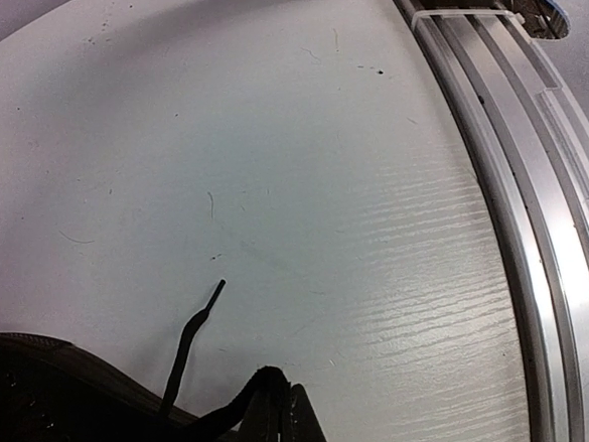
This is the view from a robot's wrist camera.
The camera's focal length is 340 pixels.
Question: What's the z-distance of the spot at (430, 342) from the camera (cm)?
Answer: 14.4 centimeters

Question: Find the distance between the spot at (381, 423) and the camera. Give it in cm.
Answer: 13.3 centimeters

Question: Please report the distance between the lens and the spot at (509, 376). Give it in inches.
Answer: 5.2 inches

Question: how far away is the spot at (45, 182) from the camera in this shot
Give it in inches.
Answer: 8.5 inches

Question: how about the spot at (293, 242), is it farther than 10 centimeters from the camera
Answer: Yes

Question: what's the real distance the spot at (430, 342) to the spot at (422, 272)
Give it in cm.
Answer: 3.4 centimeters

